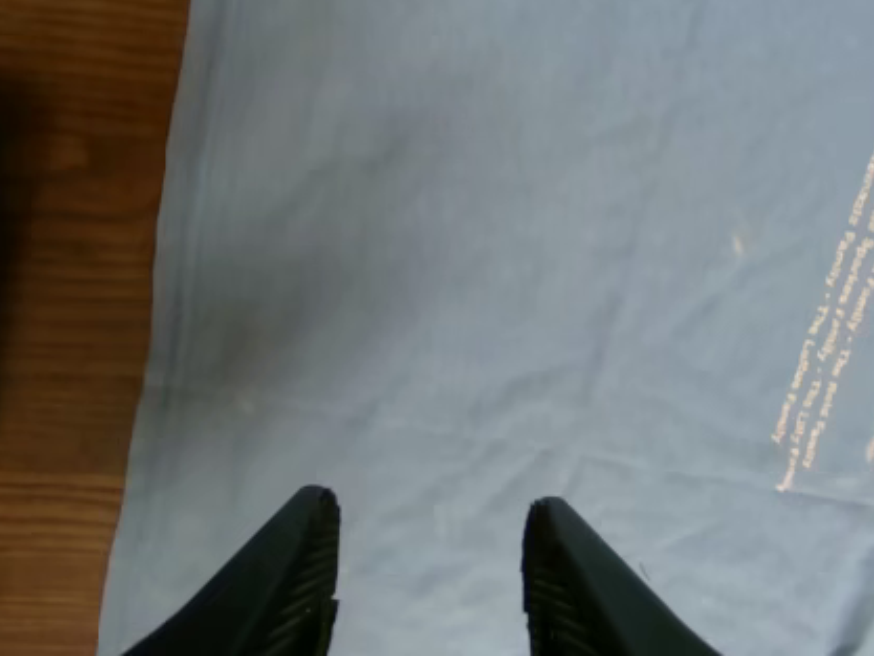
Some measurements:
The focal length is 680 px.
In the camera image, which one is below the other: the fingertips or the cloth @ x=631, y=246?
The fingertips.
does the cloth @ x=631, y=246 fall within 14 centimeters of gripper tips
No.
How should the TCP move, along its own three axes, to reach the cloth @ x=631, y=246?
7.2 centimeters to the right, then 2.7 centimeters down, then 16.0 centimeters forward.
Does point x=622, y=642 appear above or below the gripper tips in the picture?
Below.
